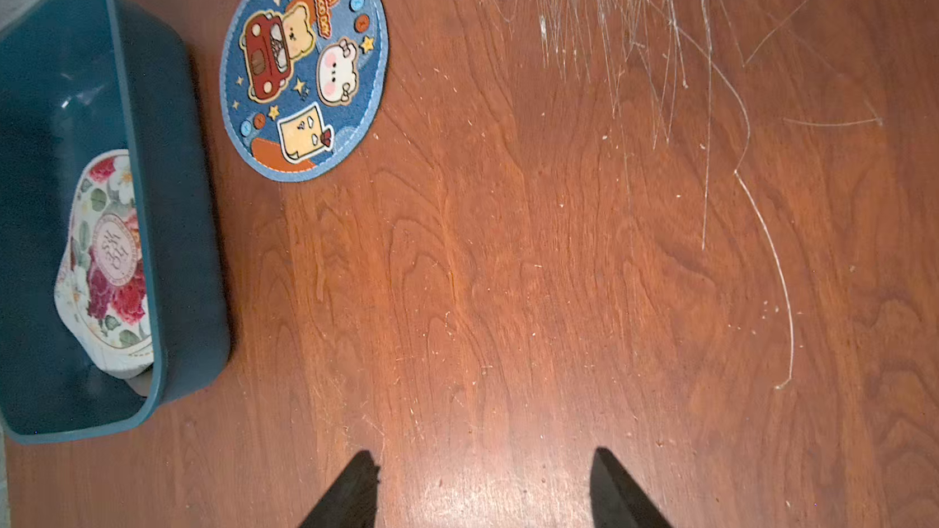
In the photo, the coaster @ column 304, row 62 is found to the left of the gripper.
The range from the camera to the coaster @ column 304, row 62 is 31 cm.
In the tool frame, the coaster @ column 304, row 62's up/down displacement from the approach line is 8 cm up.
